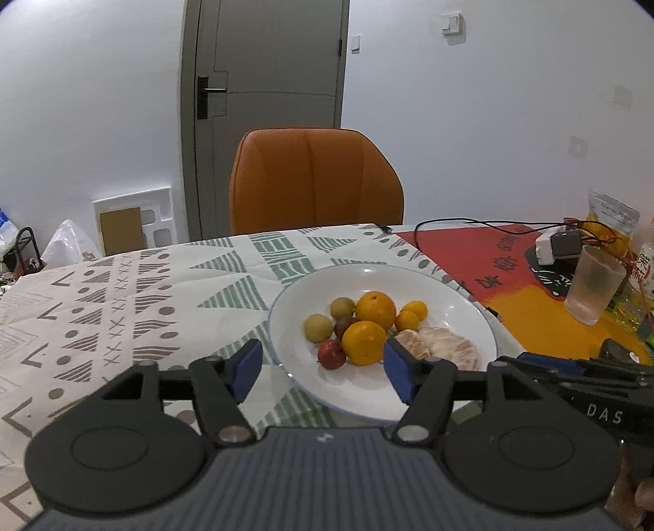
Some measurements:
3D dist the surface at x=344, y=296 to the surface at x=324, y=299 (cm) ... 2.5
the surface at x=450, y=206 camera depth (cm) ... 102.6
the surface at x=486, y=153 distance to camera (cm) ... 81.4
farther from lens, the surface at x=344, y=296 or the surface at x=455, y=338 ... surface at x=344, y=296
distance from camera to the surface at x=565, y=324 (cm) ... 33.2
